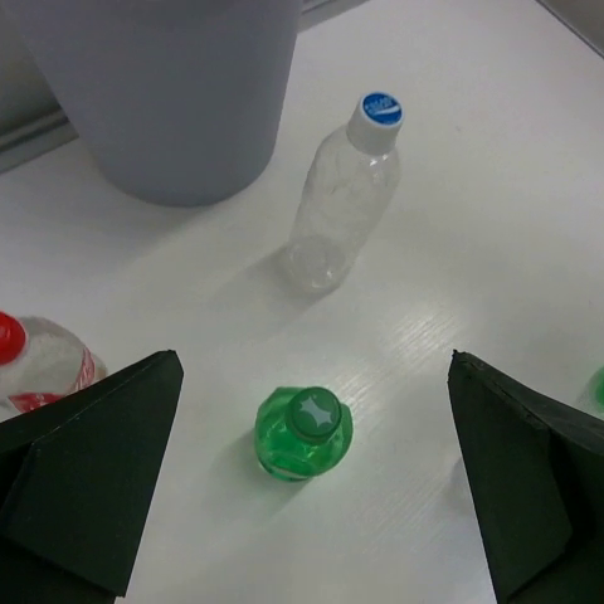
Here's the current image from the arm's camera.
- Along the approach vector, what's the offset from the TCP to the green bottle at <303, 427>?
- roughly 0.039 metres
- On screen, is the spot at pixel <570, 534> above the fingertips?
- no
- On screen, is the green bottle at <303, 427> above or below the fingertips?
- below
